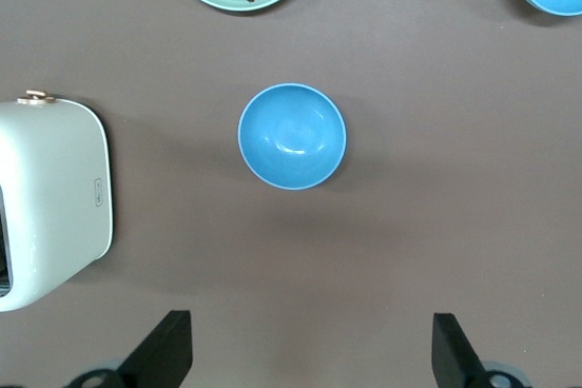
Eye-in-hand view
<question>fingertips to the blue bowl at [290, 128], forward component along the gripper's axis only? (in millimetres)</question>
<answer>400</answer>
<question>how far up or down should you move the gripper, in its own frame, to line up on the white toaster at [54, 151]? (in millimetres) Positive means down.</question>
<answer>-54</answer>
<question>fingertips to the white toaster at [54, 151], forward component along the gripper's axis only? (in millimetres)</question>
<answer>302</answer>
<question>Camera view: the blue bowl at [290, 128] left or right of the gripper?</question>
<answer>left</answer>
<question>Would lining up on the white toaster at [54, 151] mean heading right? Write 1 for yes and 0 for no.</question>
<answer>0</answer>
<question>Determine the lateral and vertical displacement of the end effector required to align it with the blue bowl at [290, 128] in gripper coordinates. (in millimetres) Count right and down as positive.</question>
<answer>-57, -80</answer>
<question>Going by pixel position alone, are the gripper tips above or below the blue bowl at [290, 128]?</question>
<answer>below</answer>
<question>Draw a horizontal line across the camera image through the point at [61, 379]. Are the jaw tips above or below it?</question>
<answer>above</answer>
